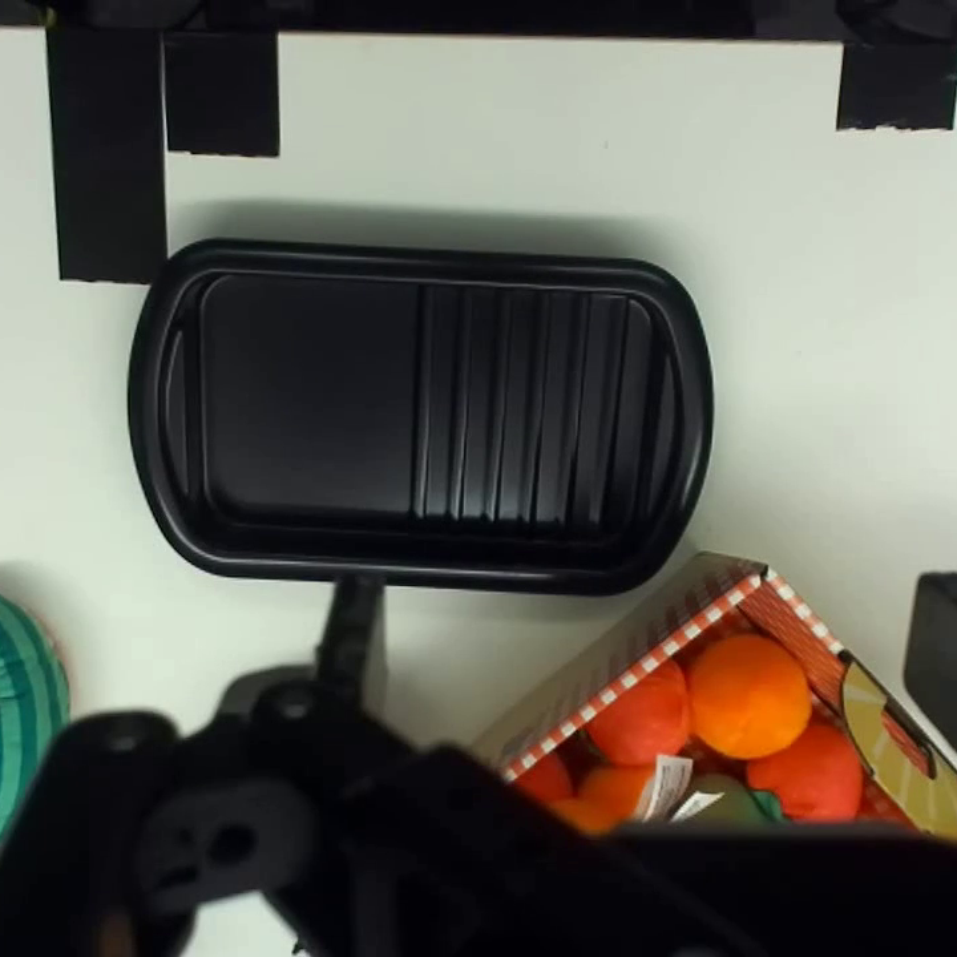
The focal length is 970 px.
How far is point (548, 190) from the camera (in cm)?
42.7
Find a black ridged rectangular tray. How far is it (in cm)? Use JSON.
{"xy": [424, 414], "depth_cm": 45.1}
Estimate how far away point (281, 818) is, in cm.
11.4
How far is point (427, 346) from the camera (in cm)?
44.1
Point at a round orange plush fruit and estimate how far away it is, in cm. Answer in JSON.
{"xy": [748, 693], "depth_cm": 43.7}
